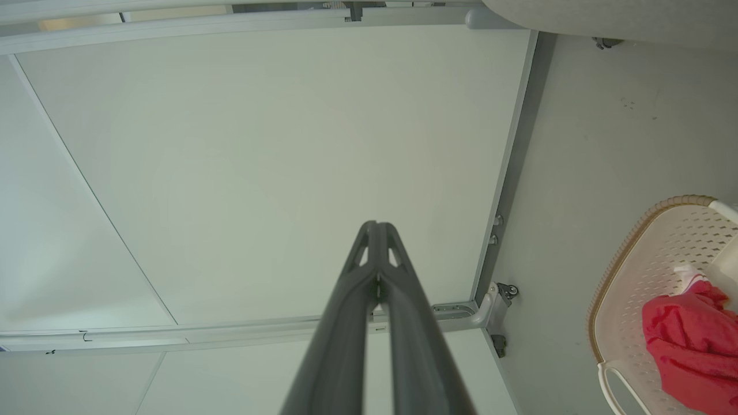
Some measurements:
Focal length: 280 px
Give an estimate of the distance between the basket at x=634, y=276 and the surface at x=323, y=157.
67.4 centimetres
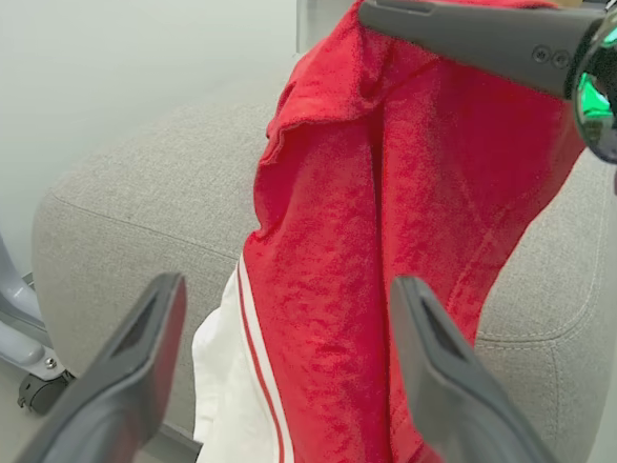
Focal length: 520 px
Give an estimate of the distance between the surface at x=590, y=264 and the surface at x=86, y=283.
43.2 centimetres
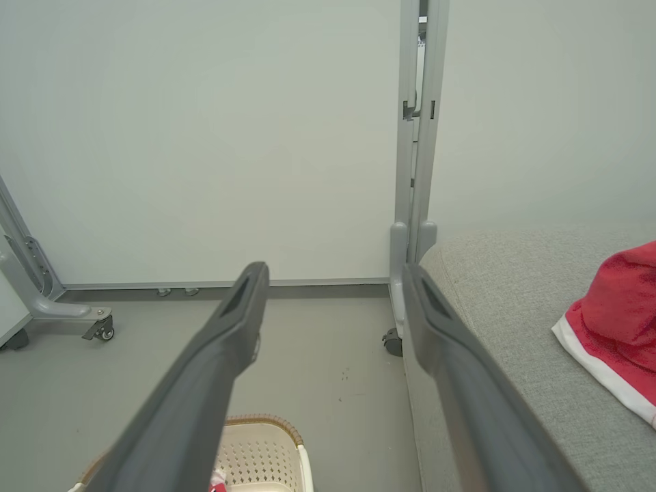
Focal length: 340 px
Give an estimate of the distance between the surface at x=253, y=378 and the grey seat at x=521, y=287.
55.6 centimetres
